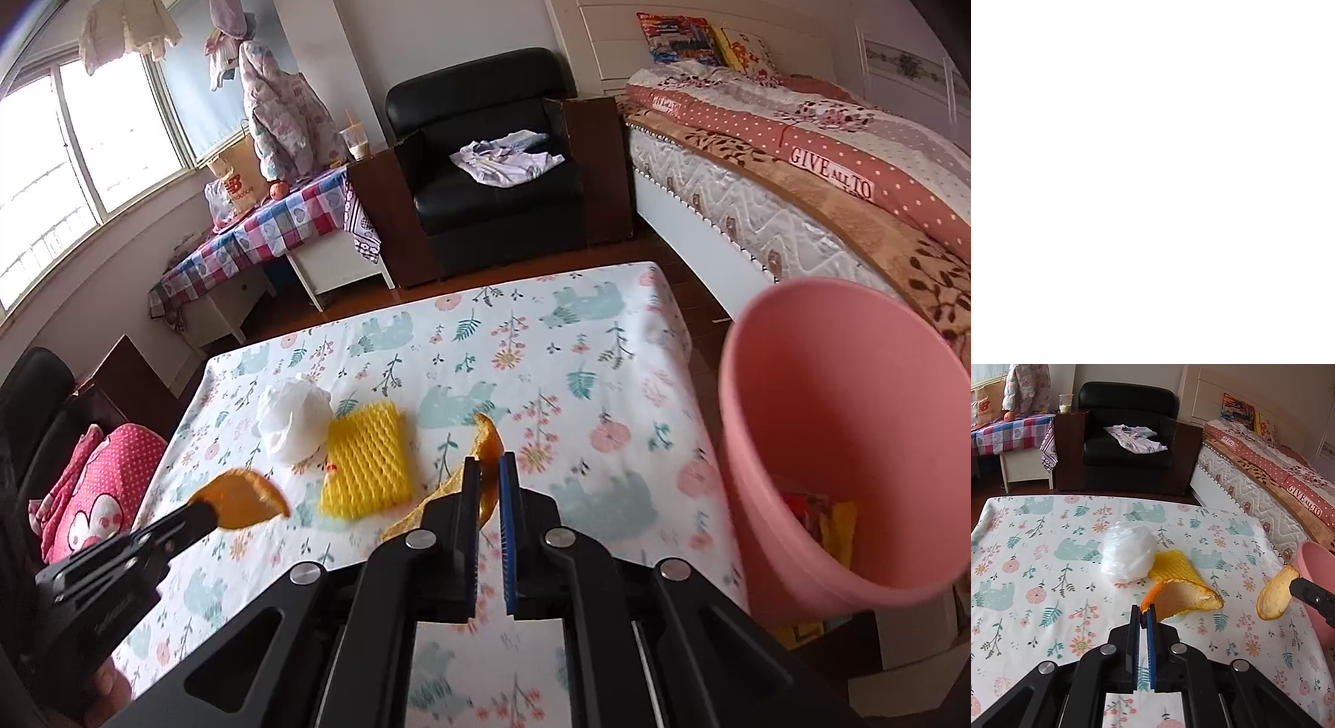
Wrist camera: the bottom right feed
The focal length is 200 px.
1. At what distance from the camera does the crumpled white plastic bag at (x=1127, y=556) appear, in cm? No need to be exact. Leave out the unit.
19
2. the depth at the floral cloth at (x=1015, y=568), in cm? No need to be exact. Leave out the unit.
20
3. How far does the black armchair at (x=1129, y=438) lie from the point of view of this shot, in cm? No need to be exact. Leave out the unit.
110
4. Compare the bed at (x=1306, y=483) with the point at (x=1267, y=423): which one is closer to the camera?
bed at (x=1306, y=483)
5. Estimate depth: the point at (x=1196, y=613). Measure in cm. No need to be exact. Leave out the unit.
20
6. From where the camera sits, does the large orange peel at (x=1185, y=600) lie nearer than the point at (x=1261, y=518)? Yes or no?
yes
